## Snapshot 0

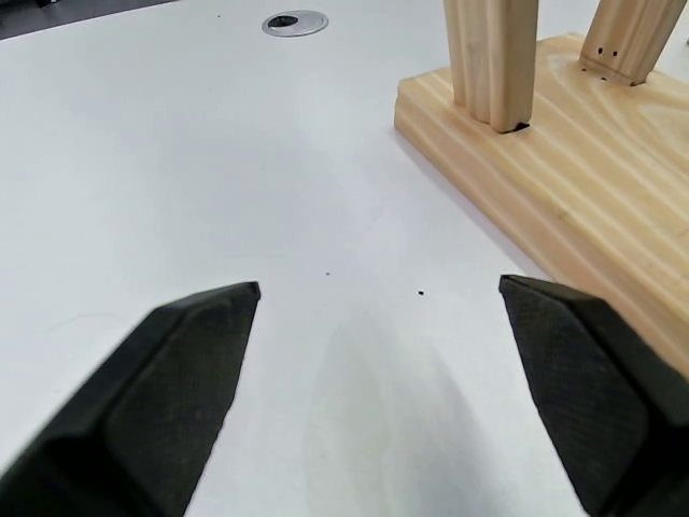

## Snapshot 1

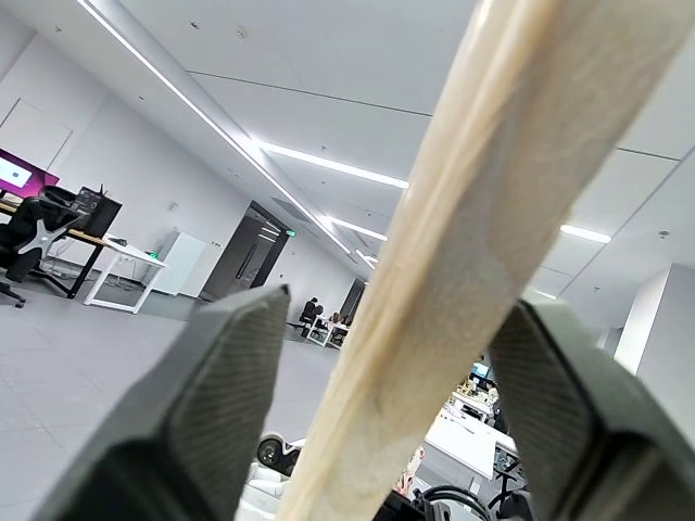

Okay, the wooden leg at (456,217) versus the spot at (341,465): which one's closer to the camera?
wooden leg at (456,217)
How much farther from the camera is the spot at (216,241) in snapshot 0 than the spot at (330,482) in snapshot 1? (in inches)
2.6
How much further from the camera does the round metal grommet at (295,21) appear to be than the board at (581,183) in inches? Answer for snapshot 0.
6.6
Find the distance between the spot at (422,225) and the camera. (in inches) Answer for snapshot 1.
2.7
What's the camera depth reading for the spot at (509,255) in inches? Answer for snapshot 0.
6.0
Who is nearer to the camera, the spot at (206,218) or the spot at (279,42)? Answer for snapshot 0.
spot at (206,218)
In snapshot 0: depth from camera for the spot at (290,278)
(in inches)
5.8
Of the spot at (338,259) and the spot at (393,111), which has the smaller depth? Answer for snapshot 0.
spot at (338,259)
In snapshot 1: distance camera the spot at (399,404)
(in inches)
3.3
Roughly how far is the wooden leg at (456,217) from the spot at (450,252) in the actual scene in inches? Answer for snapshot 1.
0.3
